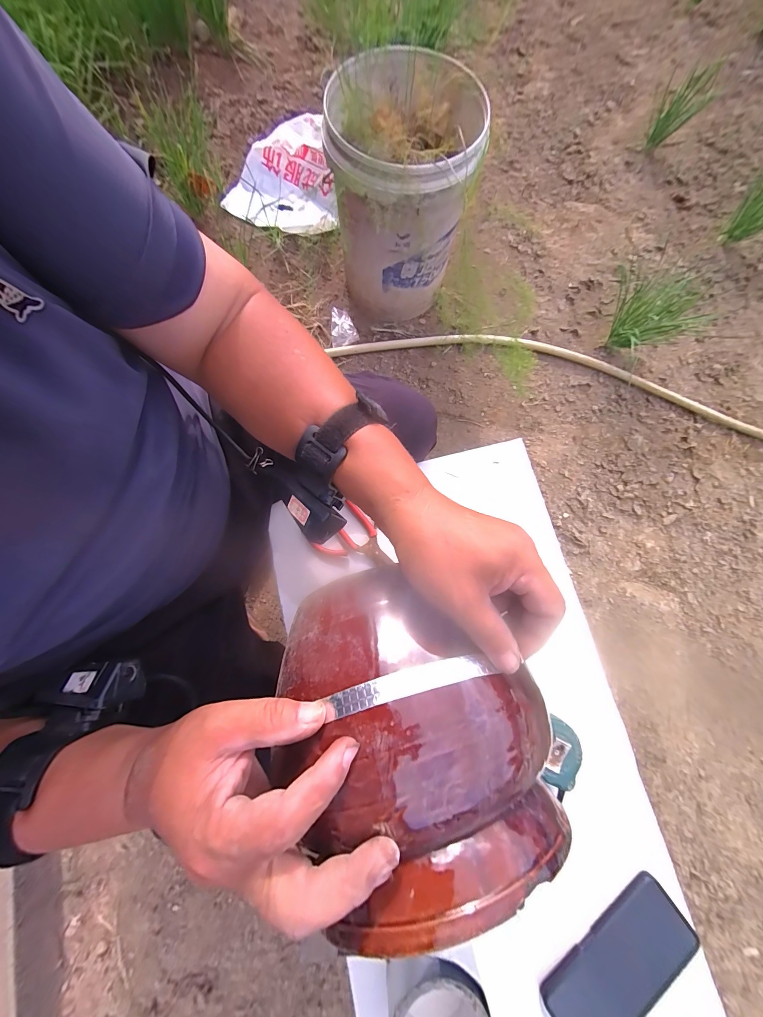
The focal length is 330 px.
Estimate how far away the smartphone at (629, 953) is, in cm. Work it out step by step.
Edge pixels: (663, 890), (551, 1016)
Physical span across the line of sight ≈ 17.5 cm
Span in pixels = √((663 − 551)² + (1016 − 890)²) = 169 px
Depth = focal length × physical span / span in pixels = 330 × 17.5 / 169 = 34.2 cm
